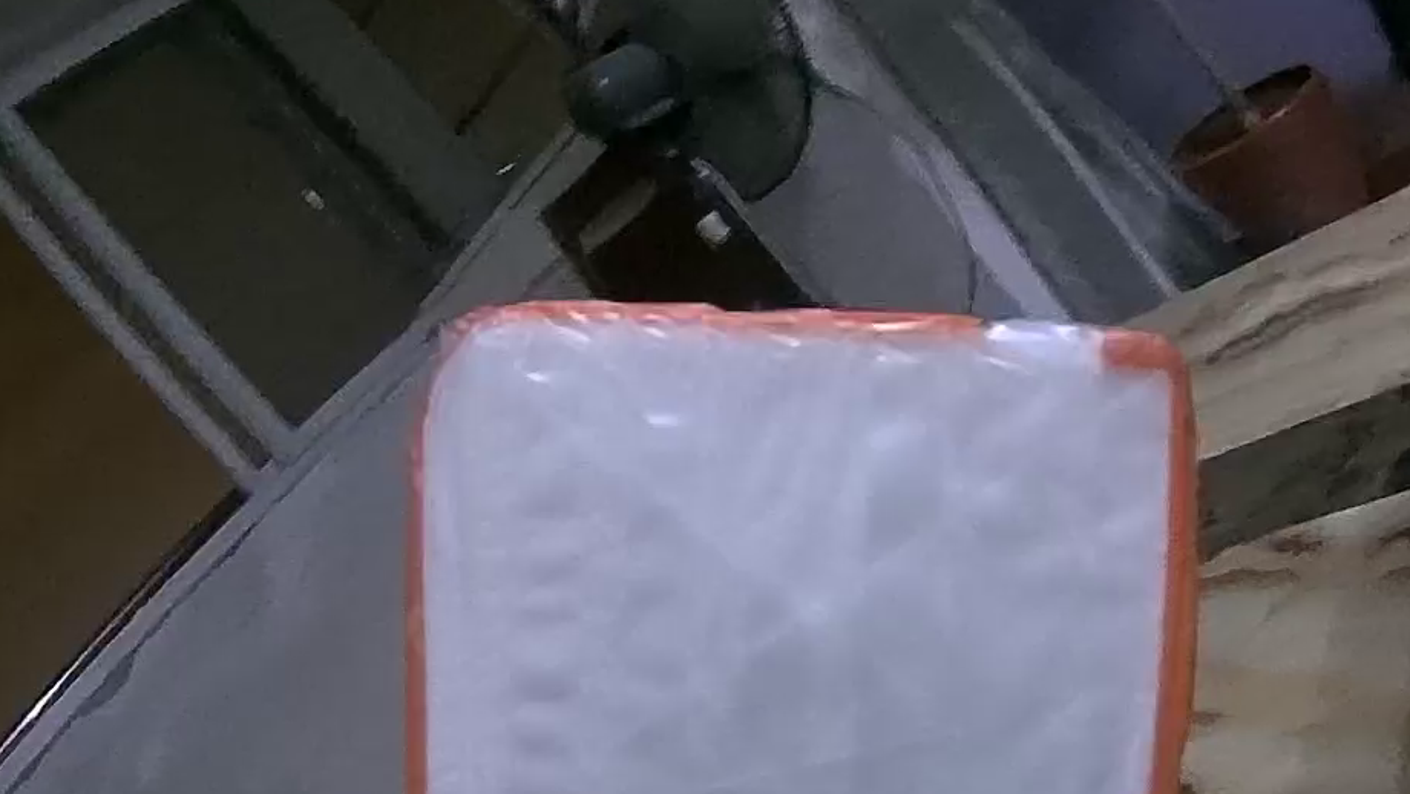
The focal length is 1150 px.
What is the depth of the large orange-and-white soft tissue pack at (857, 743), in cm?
9.6
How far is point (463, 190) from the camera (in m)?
2.94
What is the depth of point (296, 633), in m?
2.46
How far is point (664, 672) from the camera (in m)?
0.09
